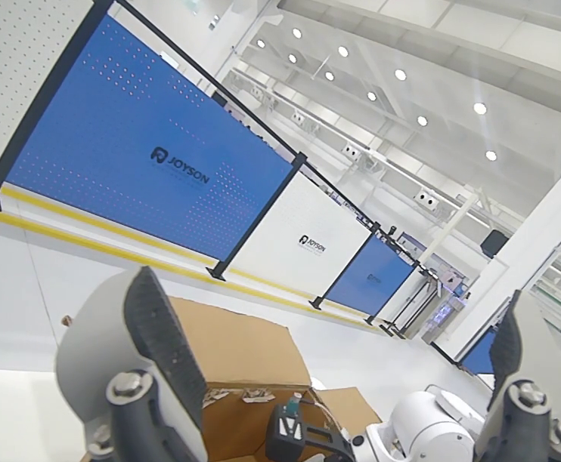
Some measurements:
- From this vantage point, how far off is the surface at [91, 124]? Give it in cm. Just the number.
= 201
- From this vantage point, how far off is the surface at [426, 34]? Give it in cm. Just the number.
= 804
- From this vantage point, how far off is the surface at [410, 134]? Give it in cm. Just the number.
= 929
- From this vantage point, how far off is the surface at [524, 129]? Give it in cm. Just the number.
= 747
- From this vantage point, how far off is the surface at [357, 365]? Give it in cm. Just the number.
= 329
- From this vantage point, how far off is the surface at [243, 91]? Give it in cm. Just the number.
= 1005
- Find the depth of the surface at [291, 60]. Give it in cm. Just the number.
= 1063
